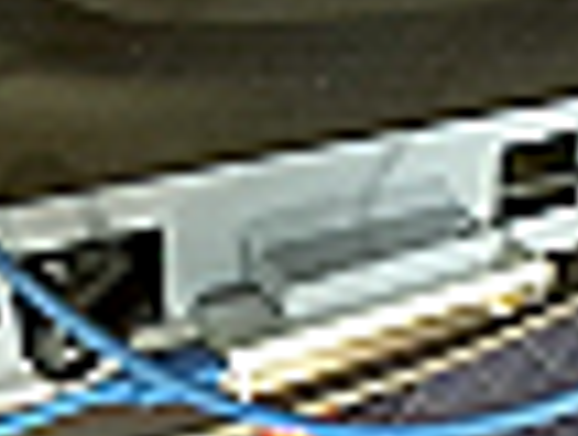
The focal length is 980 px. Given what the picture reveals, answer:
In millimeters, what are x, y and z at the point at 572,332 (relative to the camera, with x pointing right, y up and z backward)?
(281, -113, -970)

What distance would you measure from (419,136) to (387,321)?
0.194 feet

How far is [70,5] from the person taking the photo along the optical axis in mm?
210

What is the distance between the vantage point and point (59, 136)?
0.225m

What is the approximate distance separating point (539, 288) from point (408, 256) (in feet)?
0.159

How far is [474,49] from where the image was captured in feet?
0.927

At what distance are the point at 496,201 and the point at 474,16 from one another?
0.202 ft

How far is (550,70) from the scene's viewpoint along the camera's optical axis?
0.302m

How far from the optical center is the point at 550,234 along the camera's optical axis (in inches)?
12.81

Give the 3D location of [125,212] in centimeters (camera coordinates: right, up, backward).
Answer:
(-4.0, 0.1, -24.2)

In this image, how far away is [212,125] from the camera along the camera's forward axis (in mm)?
245

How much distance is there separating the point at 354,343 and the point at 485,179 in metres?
0.078

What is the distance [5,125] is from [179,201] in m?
0.050

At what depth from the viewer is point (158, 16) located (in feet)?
0.669

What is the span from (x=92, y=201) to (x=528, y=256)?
126 millimetres

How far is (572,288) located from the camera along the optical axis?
342 millimetres

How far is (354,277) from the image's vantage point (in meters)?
0.254

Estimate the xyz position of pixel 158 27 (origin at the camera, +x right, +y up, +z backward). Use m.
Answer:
(-0.030, 0.044, -0.224)
